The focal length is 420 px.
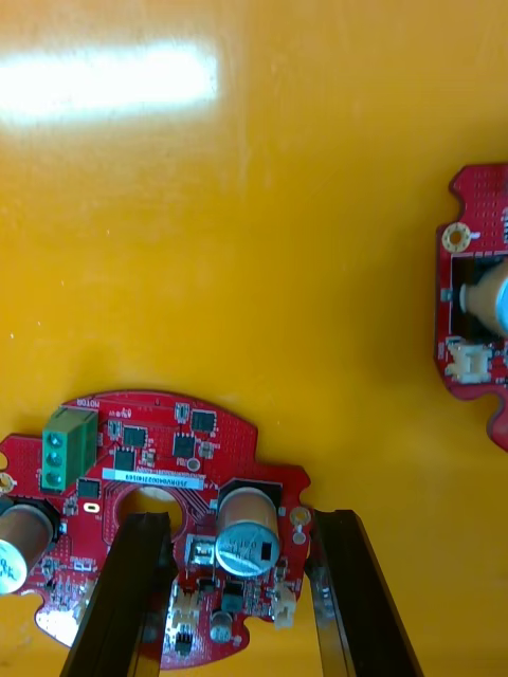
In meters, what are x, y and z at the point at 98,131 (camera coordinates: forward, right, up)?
(0.090, -0.032, 0.043)

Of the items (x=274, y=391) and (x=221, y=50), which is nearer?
(x=221, y=50)

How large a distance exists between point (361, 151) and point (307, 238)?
22mm

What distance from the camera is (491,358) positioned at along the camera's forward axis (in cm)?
8.5

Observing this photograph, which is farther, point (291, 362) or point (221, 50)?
point (291, 362)

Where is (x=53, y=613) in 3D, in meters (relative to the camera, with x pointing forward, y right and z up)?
(0.130, -0.060, -0.090)

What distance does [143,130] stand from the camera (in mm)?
90

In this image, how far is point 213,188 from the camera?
0.094 meters

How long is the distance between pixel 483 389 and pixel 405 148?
5.6 centimetres

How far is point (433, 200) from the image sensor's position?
9.3cm

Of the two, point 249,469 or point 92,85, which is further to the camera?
point 249,469

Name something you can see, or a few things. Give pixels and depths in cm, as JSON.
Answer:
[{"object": "round red circuit board", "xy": [158, 476], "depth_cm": 11.7}]

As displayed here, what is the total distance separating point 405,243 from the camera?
0.096 metres

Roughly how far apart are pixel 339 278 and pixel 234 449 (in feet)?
0.177

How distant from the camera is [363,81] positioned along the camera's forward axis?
0.279 feet

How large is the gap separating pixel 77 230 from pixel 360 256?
67 mm

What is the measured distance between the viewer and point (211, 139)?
0.296ft

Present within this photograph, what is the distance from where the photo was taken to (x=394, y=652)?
6.6cm
